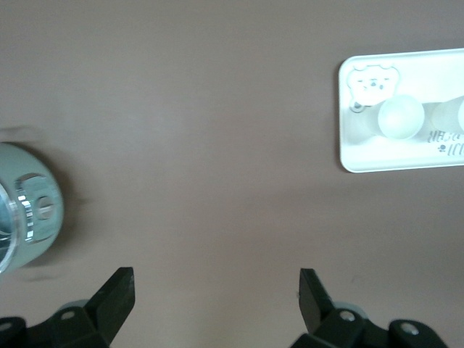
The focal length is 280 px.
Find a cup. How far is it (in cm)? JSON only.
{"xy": [448, 112], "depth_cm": 49.6}
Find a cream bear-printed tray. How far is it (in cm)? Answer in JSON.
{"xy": [429, 76], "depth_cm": 53.7}
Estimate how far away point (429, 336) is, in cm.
9.3
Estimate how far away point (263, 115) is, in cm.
55.0
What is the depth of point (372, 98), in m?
0.543
